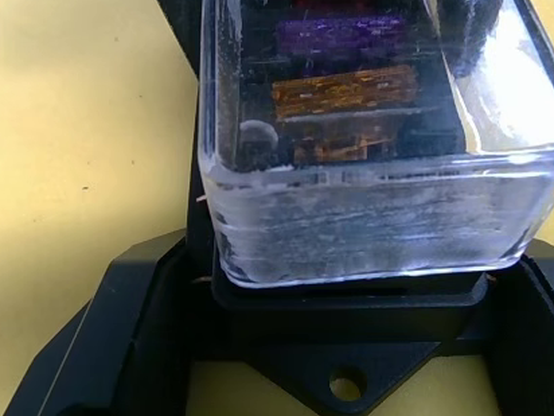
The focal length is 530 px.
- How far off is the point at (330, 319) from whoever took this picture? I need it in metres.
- 0.073m.
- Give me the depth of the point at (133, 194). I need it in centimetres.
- 10.8cm.
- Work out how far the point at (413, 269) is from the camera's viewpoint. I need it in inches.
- 2.5in.
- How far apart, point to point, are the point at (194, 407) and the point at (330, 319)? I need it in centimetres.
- 3.0cm.
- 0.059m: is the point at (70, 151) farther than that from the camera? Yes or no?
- Yes.
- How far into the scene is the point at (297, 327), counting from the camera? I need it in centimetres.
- 7.4cm.
